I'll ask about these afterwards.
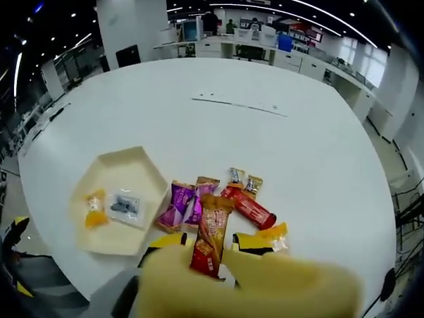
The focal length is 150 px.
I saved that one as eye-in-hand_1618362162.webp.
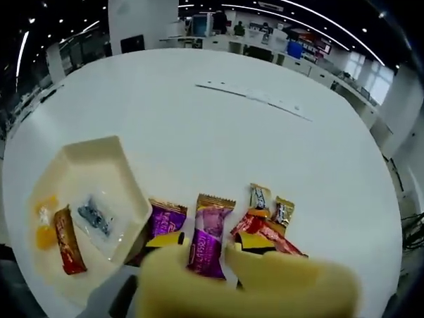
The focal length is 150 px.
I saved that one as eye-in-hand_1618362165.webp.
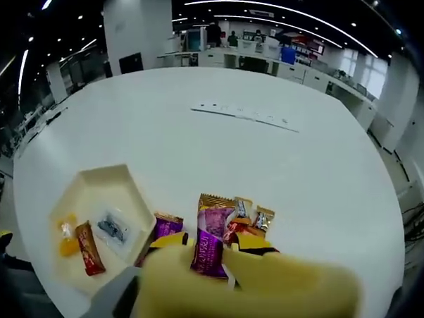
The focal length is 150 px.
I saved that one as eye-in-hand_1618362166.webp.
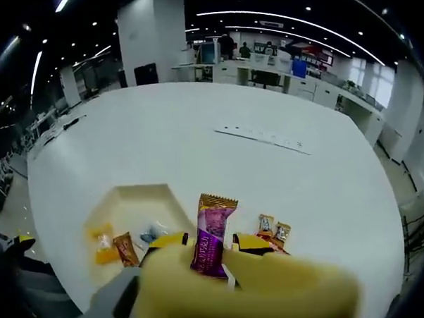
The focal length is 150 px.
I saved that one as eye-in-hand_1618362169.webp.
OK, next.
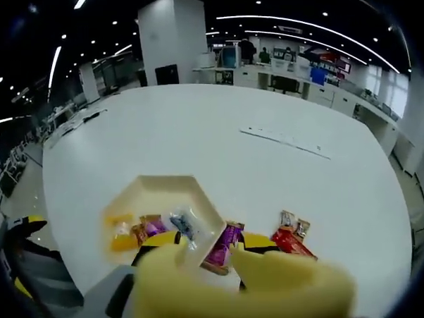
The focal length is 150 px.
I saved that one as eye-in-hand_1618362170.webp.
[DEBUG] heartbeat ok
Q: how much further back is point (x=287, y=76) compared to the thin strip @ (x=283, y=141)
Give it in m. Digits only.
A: 1.265
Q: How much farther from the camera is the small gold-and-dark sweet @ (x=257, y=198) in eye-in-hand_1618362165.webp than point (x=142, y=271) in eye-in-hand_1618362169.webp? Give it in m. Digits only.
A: 0.098
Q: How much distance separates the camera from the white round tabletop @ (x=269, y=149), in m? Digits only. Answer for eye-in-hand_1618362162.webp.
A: 0.299
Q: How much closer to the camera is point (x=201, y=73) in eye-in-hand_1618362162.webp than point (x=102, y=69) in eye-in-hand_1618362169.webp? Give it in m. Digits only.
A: 3.361
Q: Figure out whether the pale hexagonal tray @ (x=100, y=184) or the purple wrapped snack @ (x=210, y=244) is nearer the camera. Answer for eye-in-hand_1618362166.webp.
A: purple wrapped snack
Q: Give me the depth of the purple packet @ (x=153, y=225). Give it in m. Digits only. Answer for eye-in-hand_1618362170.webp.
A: 0.196
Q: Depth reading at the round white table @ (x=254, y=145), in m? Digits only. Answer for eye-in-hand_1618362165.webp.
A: 0.215
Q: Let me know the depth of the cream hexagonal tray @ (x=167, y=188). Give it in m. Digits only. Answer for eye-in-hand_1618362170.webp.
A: 0.272
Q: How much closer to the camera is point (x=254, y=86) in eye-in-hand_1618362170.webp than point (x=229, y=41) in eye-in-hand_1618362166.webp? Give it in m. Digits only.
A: 2.394
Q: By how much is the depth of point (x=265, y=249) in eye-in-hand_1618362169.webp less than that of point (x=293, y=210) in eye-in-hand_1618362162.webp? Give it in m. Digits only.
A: 0.134
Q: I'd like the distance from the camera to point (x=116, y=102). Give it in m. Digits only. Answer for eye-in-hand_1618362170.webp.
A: 0.998
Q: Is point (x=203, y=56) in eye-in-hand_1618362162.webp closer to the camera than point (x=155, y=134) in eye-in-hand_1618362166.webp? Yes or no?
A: No
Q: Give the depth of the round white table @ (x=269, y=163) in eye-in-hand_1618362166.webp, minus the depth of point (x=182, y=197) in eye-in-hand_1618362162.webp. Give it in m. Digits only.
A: 0.041
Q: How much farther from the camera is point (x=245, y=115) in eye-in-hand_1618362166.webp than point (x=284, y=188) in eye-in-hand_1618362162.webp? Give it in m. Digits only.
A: 0.130
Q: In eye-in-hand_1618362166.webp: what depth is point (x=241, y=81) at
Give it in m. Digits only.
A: 0.597
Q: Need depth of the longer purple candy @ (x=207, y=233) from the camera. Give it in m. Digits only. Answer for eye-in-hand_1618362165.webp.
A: 0.113
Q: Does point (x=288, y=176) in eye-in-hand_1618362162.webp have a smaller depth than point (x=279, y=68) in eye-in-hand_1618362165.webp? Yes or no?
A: Yes
